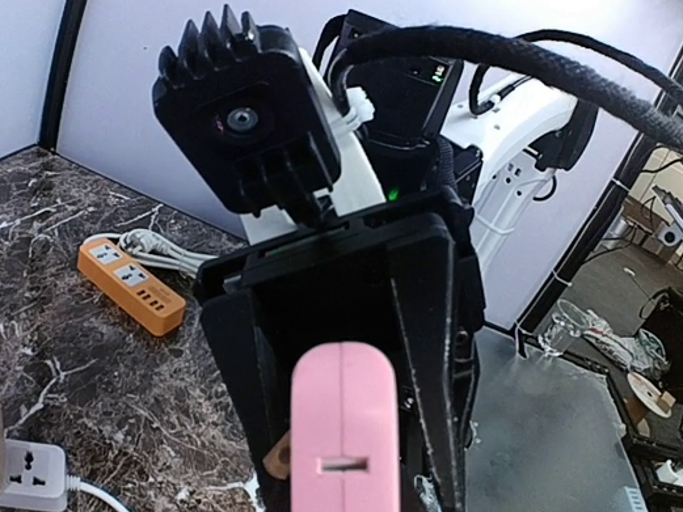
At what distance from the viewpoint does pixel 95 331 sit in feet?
1.461

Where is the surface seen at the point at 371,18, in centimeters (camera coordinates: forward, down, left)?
(18.5, -10.8, -1.4)

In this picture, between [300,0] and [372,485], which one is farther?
[300,0]

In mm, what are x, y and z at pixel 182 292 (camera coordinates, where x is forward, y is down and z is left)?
(568, 49, 209)

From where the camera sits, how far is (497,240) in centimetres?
50.1

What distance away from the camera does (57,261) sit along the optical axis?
0.501 metres

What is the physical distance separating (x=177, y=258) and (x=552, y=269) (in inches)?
25.10

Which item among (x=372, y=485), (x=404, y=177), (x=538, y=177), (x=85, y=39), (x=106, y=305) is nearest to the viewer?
(x=372, y=485)

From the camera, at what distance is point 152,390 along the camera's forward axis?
421 mm

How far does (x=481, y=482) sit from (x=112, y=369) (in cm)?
44.6

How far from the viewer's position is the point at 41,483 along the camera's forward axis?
10.29 inches

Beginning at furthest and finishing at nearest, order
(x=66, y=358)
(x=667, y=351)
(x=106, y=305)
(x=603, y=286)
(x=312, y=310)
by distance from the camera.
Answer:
(x=603, y=286)
(x=667, y=351)
(x=106, y=305)
(x=66, y=358)
(x=312, y=310)

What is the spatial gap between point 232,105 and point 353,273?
67mm

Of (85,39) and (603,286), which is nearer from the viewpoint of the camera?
(85,39)

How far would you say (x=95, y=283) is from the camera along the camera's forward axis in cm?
50.1

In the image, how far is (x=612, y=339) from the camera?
116.77 inches

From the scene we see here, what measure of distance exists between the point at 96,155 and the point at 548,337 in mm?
967

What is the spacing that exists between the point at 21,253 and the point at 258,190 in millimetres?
529

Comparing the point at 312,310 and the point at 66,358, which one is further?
the point at 66,358

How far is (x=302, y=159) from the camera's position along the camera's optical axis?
11.7 cm

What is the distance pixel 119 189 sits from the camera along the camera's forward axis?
704 mm

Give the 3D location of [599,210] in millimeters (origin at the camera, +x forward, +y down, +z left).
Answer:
(690, -78, -447)

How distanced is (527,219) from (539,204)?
33mm
